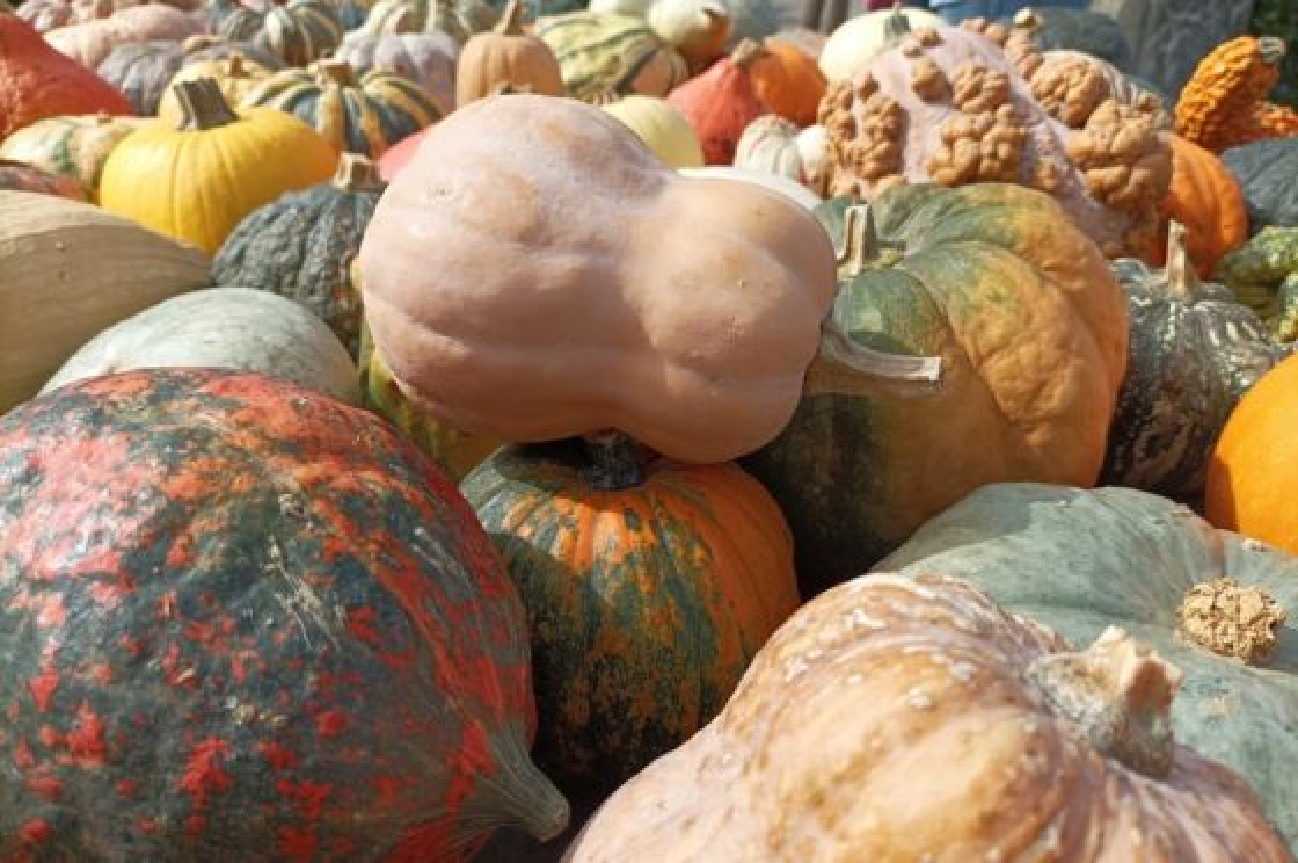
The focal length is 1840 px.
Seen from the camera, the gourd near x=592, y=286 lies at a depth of 88.7 centimetres.
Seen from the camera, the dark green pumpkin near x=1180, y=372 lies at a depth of 111.2 centimetres.
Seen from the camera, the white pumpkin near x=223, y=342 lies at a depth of 104.1 centimetres.
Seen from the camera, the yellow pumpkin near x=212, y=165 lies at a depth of 136.4 centimetres.
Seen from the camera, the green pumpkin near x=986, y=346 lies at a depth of 99.2 centimetres.
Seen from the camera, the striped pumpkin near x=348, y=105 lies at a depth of 172.1 centimetres.
